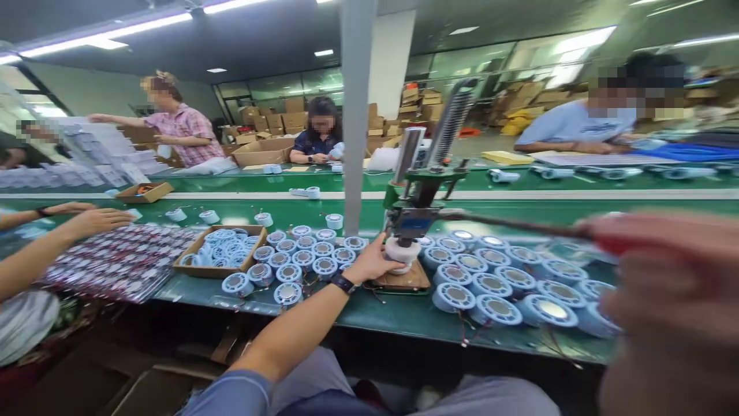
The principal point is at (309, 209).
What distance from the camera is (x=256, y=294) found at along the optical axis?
17.57 inches

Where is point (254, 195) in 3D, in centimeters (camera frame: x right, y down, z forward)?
(-29.1, -9.7, 95.3)

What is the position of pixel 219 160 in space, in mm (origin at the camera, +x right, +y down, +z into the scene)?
(-709, -504, 1426)

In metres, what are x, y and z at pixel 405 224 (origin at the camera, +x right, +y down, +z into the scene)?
(0.162, 0.035, 0.306)

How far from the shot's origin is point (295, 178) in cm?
117.9

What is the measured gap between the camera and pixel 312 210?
0.902 metres

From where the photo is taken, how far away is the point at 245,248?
0.536m

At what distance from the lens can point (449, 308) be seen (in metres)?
0.357

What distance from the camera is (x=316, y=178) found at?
1135 mm

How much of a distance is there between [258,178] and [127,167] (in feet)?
2.841

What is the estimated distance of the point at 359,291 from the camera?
0.423m

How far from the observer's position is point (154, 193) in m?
1.034

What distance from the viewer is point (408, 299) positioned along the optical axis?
39.8 cm

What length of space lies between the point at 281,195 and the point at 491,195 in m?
0.745
